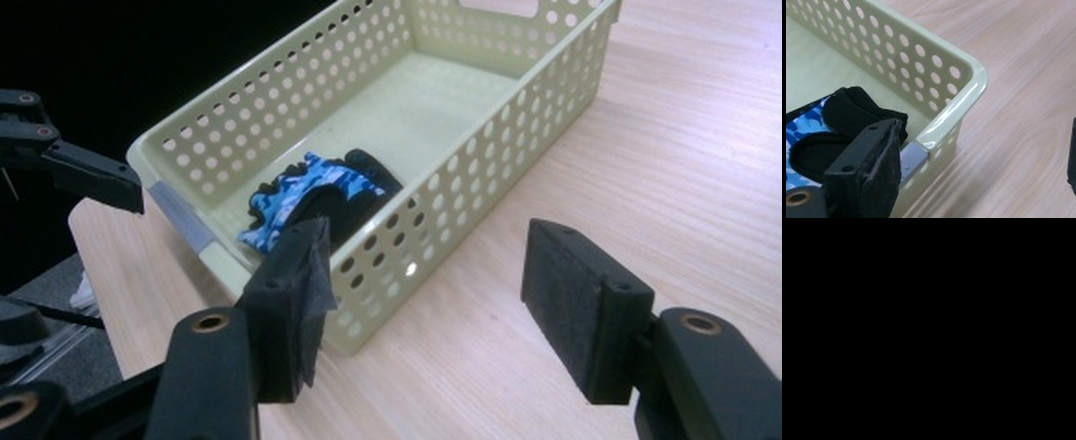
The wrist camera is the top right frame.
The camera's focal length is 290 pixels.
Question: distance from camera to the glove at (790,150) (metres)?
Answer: It's 0.197 metres away.

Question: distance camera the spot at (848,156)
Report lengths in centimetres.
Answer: Approximately 7.9 centimetres.

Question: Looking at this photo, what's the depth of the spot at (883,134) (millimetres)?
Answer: Estimated at 91 millimetres.

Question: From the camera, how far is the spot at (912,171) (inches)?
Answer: Looks like 5.0 inches.

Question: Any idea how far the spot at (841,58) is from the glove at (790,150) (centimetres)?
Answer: I get 11.8 centimetres.

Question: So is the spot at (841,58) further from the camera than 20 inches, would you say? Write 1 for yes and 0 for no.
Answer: 0

